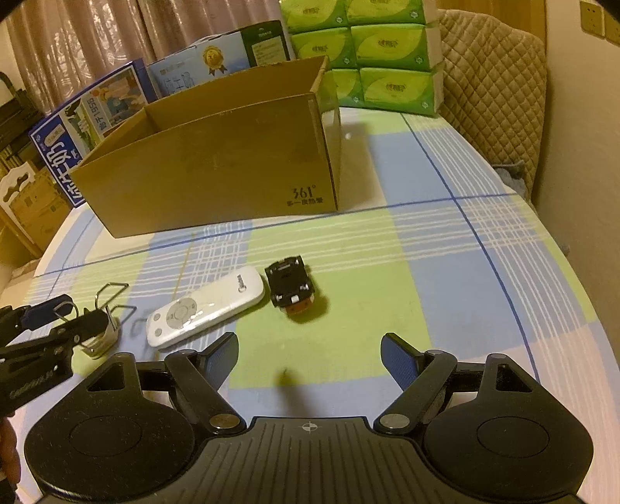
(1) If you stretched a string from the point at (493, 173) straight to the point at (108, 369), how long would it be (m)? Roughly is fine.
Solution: 0.39 meters.
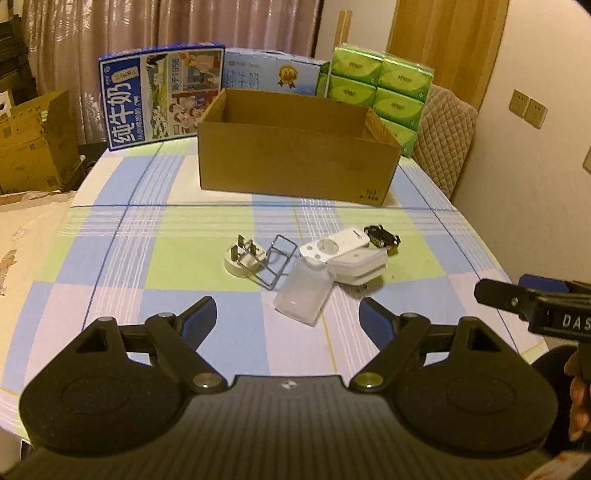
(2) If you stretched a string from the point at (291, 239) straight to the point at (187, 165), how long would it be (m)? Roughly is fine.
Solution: 0.28 meters.
